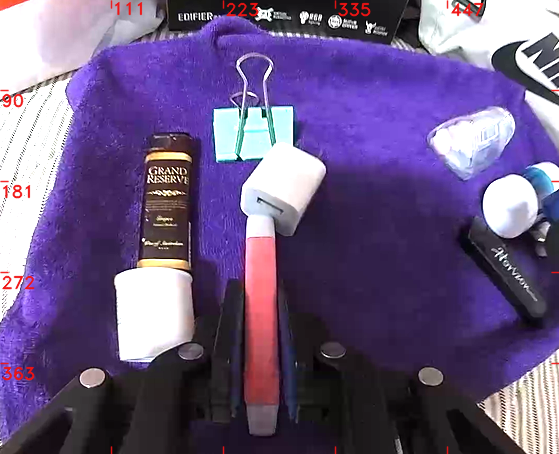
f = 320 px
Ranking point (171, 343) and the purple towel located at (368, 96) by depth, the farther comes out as the purple towel located at (368, 96).
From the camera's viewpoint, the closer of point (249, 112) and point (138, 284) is point (138, 284).
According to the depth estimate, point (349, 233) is 15.0 cm from the camera.
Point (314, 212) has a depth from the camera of 15.2 cm.
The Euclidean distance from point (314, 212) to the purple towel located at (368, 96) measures 10.2 cm.
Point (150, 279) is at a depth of 9.9 cm.
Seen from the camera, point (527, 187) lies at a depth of 14.1 cm.
